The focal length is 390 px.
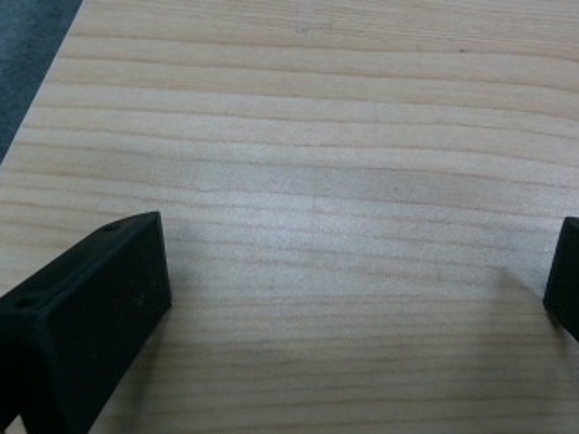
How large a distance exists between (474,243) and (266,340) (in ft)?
0.20

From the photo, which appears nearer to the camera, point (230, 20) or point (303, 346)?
point (303, 346)

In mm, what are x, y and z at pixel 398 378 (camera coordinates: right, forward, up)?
(26, 91, -38)

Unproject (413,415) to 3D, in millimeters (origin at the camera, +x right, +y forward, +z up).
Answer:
(28, 87, -45)

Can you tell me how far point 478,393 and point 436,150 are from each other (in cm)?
6.6

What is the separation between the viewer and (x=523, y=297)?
0.10 meters

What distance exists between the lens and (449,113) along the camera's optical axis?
0.12m

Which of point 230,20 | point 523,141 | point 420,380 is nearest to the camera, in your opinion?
point 420,380

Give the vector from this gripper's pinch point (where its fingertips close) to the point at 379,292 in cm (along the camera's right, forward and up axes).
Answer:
(0.4, -1.3, -1.2)

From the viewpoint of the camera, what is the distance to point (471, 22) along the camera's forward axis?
0.13 metres

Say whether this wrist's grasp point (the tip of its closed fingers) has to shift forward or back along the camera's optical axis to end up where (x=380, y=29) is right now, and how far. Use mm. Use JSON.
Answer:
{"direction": "forward", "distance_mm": 23}

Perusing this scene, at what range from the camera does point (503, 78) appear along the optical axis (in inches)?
4.84

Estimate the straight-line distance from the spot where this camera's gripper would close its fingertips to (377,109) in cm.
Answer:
4.3

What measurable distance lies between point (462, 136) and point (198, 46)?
0.307ft

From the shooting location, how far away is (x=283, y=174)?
0.378ft

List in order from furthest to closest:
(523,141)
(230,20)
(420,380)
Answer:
(230,20), (523,141), (420,380)

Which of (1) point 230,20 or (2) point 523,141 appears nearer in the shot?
(2) point 523,141

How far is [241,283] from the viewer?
0.339ft

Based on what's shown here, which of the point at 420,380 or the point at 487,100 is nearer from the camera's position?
the point at 420,380

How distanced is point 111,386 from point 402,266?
0.07 m

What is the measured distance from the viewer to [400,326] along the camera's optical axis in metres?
0.10

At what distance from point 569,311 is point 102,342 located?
89 millimetres

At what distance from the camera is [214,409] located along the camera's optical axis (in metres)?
0.09

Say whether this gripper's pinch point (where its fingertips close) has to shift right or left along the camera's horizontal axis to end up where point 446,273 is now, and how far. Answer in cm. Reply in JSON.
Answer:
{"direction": "right", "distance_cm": 2.2}

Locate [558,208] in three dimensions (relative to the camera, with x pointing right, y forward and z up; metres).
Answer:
(0.075, 0.104, 0.002)

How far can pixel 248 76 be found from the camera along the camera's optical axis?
13.1 cm

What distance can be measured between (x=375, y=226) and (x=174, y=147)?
0.07 m
